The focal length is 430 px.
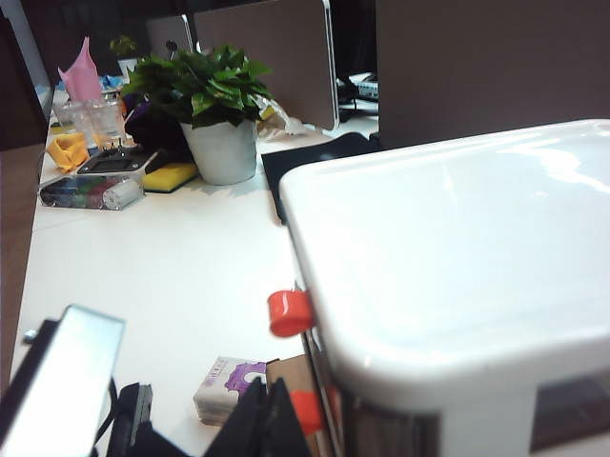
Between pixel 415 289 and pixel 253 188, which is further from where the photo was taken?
pixel 253 188

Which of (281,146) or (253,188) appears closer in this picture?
(253,188)

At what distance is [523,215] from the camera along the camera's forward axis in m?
0.143

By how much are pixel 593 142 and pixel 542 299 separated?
0.123 metres

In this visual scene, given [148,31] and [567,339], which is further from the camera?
[148,31]

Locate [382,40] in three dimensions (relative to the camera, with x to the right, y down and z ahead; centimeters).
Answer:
(13.8, -35.6, 82.9)

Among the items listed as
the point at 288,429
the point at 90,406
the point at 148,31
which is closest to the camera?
the point at 288,429

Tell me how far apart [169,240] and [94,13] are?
3127mm

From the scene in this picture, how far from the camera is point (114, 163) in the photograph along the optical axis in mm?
972

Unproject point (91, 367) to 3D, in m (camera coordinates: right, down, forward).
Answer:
(-0.075, 0.048, 0.150)

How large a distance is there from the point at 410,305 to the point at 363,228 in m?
0.042

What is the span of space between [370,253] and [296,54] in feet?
3.737

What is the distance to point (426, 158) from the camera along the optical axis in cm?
19.0

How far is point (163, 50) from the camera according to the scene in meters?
2.708

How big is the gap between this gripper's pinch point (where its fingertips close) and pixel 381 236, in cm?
6.3

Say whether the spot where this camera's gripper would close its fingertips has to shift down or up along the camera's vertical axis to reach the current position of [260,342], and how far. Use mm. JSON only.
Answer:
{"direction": "down", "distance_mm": 86}

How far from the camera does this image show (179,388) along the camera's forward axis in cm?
41.5

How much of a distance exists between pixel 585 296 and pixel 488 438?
4.1cm

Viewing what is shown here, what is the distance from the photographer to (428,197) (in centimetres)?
15.9

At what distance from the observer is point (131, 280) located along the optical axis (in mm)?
604

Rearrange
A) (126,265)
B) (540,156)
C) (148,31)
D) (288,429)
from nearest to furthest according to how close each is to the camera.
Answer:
(288,429)
(540,156)
(126,265)
(148,31)

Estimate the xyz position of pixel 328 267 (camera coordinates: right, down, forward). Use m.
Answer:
(0.005, 0.012, 0.125)

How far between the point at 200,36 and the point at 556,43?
1559mm

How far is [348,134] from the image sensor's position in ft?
3.391

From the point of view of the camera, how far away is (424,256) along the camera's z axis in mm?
126

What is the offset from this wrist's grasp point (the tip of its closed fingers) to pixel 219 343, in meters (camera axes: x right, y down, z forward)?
(-0.089, 0.088, 0.371)

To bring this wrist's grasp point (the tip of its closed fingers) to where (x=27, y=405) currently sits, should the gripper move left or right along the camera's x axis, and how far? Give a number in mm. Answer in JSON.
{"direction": "left", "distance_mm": 72}
